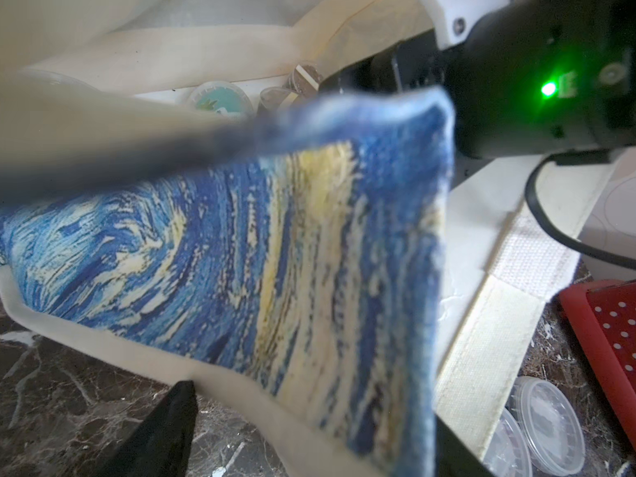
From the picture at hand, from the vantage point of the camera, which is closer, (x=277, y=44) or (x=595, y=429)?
(x=277, y=44)

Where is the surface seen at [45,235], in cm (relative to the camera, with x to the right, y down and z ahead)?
(-15.1, -0.2, 13.8)

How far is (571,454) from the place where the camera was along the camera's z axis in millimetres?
259

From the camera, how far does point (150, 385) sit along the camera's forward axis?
18.9cm

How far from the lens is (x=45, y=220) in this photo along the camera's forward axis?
5.46 inches

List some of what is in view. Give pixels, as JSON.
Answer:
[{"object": "red perforated rack", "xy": [633, 354]}]

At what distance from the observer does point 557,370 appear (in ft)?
1.314

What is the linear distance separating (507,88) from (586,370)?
499 millimetres

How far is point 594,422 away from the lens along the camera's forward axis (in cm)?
38.8

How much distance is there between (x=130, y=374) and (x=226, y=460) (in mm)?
91

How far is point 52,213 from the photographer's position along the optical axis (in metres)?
0.139

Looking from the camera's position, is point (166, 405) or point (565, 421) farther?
point (565, 421)

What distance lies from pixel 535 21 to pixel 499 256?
3.85 inches

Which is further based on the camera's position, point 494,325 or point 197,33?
point 197,33

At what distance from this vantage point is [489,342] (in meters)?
0.145

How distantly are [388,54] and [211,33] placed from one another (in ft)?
0.663

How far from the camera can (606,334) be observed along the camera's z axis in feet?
1.328

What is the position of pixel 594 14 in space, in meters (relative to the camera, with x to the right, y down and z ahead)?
(0.077, -0.059, 0.086)
